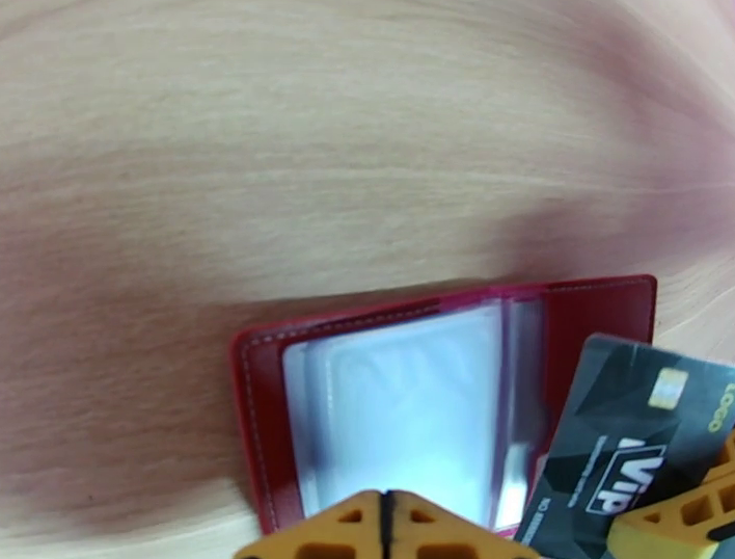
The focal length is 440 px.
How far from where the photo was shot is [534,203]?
139mm

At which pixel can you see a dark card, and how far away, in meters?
[624,436], 0.099 meters

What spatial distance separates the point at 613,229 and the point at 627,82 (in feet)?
0.250

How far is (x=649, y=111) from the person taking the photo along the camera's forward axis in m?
0.178

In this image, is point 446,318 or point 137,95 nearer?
point 137,95

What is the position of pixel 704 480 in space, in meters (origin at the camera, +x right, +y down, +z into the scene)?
(0.103, 0.061, 0.091)

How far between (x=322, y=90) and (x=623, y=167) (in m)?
0.142

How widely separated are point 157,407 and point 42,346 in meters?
0.032

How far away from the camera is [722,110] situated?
25.3 cm

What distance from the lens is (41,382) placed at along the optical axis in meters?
0.076

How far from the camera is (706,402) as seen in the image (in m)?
0.086

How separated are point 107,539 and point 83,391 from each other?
0.045 metres

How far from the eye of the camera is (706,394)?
0.085 m

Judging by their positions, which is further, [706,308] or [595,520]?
[706,308]

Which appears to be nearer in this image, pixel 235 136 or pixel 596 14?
pixel 235 136

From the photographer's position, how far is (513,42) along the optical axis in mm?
128

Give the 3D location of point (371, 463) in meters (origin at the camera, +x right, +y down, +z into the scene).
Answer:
(0.001, 0.051, 0.115)

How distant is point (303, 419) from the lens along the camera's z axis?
10.5cm
